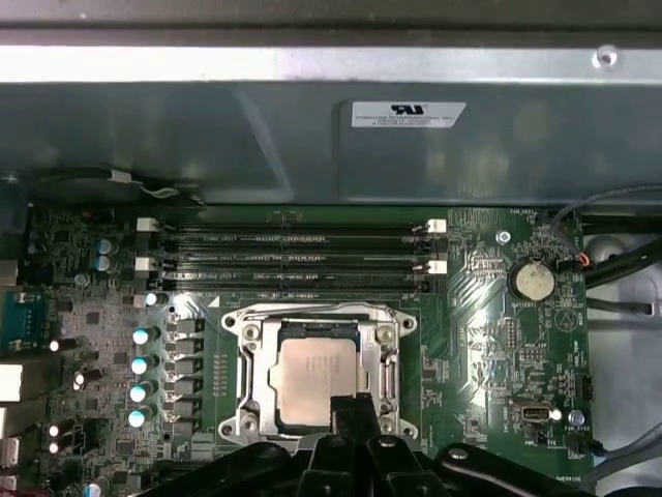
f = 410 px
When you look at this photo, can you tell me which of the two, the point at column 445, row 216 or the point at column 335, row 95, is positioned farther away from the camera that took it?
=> the point at column 445, row 216
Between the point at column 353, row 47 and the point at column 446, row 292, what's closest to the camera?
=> the point at column 353, row 47
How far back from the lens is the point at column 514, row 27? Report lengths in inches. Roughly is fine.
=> 3 inches
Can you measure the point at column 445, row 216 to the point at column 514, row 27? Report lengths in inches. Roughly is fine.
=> 6 inches
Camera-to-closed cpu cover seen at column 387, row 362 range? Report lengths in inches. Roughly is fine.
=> 8 inches
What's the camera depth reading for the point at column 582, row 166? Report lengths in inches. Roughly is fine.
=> 6 inches
